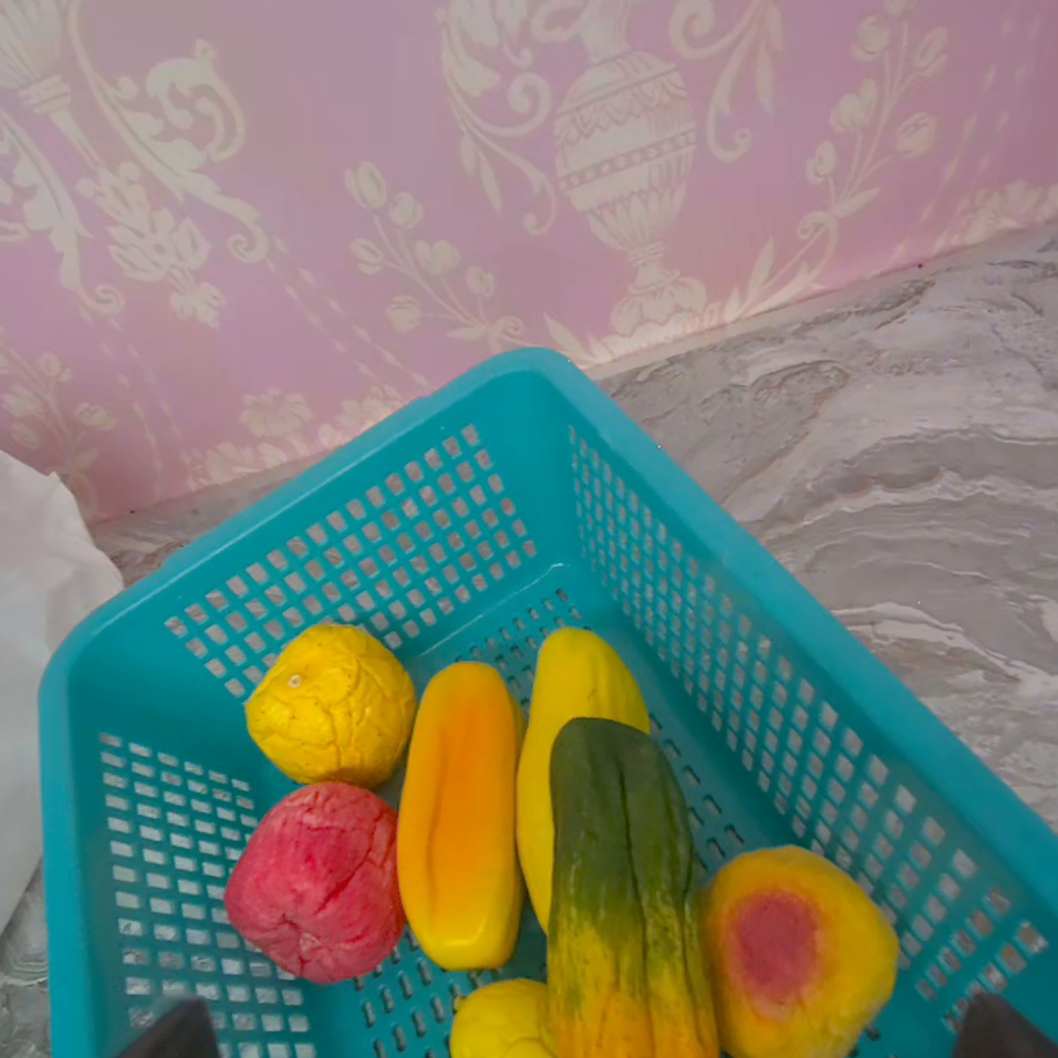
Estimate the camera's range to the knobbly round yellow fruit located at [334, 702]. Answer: 13.3 inches
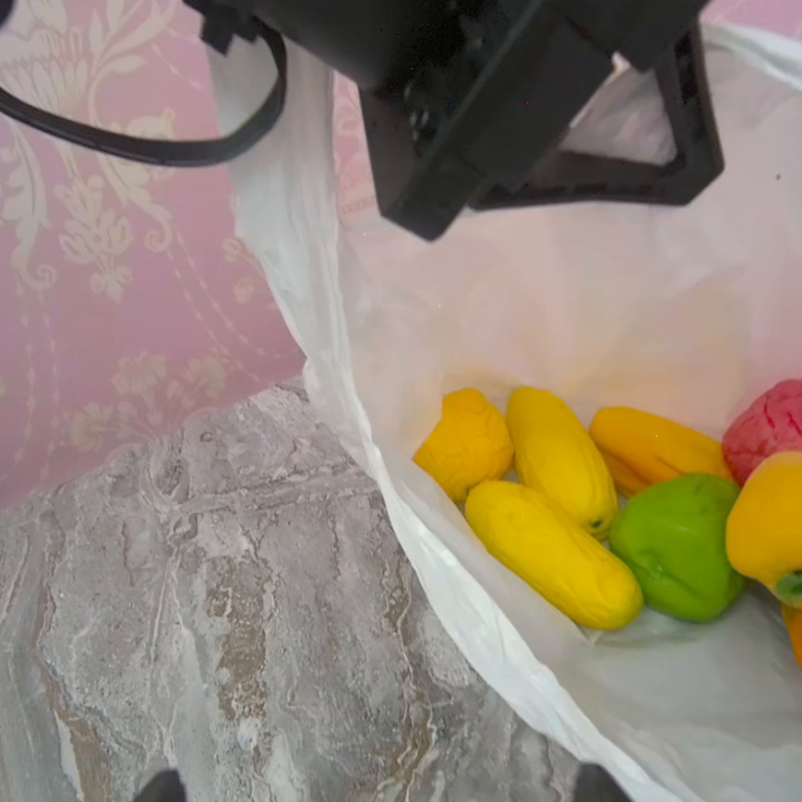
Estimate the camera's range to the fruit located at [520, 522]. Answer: 14.6 inches
